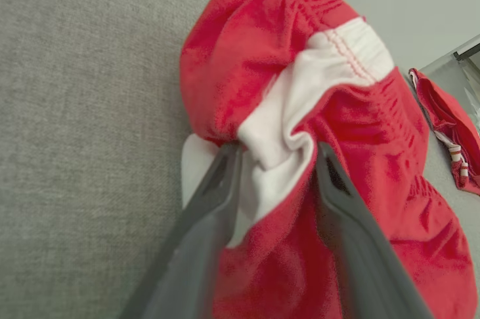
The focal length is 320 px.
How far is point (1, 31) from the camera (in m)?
0.105
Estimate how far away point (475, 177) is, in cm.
37.6
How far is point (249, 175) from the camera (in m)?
0.092
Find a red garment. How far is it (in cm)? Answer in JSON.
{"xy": [457, 132], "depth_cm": 39.9}
